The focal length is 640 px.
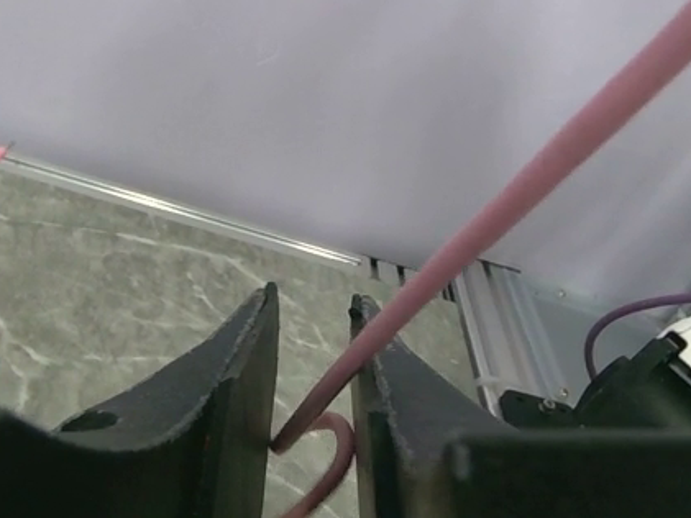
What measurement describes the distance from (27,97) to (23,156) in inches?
2.19

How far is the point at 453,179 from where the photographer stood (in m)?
0.634

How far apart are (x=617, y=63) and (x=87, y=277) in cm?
48.5

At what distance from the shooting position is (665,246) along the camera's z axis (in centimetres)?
70.5

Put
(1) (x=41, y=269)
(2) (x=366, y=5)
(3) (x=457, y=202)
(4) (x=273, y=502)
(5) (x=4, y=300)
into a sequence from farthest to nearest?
(3) (x=457, y=202)
(2) (x=366, y=5)
(1) (x=41, y=269)
(5) (x=4, y=300)
(4) (x=273, y=502)

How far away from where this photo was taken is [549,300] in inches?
27.02

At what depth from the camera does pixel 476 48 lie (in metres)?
0.555

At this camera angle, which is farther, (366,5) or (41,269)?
(366,5)

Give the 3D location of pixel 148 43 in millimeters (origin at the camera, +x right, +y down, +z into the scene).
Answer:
(-168, -184, 538)

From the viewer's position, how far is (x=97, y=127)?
0.580 metres

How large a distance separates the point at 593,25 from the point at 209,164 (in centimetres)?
36.8

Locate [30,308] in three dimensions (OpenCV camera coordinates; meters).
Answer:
(-0.209, 0.033, 0.425)

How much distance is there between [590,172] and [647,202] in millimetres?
79

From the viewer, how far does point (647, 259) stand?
0.714m

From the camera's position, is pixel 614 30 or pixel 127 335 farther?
pixel 614 30

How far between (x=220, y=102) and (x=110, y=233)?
0.508 feet

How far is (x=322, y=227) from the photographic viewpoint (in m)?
0.658

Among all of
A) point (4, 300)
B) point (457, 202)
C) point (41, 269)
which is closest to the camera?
point (4, 300)

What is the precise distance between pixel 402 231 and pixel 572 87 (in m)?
0.214

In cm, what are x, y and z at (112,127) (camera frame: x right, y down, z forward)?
(-21.4, -12.1, 58.1)

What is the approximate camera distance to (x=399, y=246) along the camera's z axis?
67.8 cm

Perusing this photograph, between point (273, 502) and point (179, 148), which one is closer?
point (273, 502)

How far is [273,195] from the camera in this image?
2.077 feet
